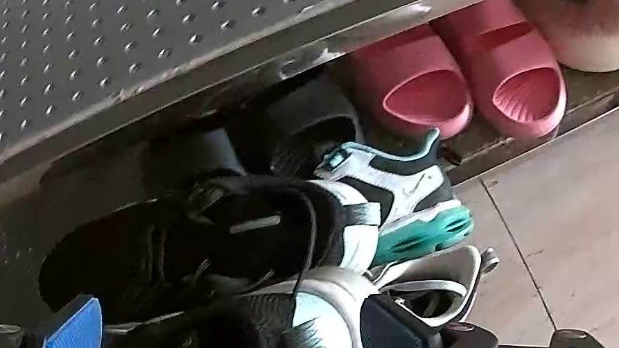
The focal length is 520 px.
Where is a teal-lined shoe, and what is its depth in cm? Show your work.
Location: (425, 219)
Endpoints: (376, 150), (418, 257)
Apparent span = sqrt((418 - 376)**2 + (257 - 150)**2) = 115 px
Real span ~ 9.4 cm
Distance = focal length * real span / apparent span = 520 * 9.4 / 115 = 42.5 cm
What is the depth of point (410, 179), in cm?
41.2
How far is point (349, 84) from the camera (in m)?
0.519
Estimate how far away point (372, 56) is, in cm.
50.0
